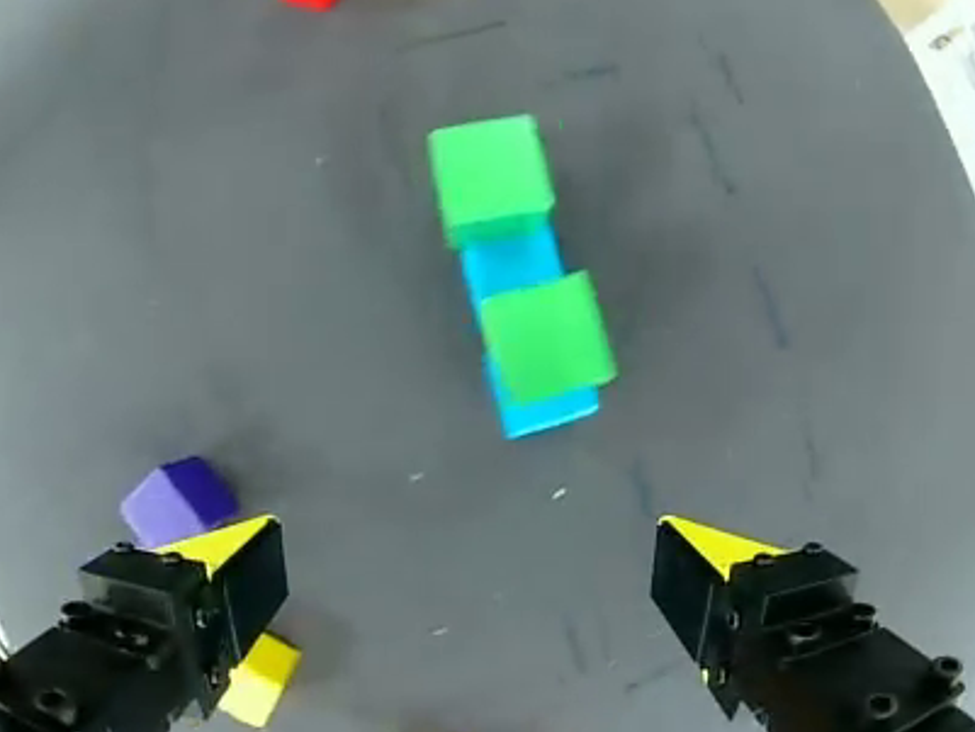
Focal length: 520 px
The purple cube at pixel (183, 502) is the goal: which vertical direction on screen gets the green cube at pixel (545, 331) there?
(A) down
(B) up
(A) down
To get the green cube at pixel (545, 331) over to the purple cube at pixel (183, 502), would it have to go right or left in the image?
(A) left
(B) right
(A) left
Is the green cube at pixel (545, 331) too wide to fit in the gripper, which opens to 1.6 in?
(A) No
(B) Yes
(A) No
